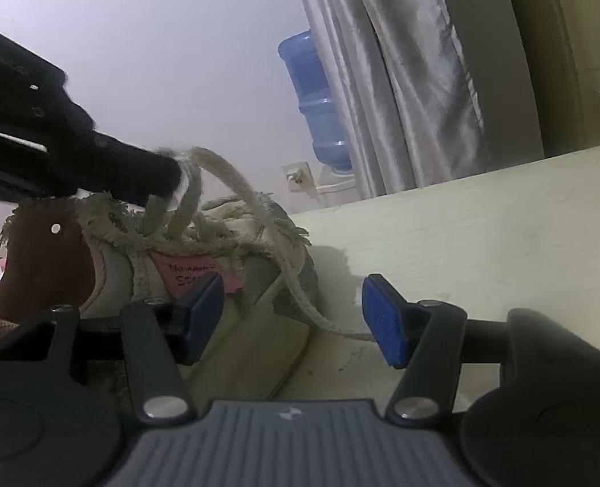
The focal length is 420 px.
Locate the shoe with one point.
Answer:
[187,276]

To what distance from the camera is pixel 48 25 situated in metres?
1.302

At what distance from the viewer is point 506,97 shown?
0.961 metres

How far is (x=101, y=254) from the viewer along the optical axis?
133mm

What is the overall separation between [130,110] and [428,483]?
5.191ft

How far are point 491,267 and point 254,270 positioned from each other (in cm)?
13.2

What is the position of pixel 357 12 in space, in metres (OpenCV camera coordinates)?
(0.119, -0.458, 0.757)

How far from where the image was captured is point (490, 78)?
3.105ft

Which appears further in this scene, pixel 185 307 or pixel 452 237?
pixel 452 237

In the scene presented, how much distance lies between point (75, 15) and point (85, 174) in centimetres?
157.6

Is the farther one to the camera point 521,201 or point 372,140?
point 372,140

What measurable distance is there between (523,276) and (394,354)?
13.8 cm

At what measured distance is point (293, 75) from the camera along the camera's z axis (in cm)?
106.8

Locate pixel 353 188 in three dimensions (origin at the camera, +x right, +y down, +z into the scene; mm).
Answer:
(142, -143, 1107)

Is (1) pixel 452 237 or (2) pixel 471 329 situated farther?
(1) pixel 452 237

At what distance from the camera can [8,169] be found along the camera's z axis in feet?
0.471

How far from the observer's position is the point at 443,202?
314 mm

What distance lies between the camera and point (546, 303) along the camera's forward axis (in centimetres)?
17.9
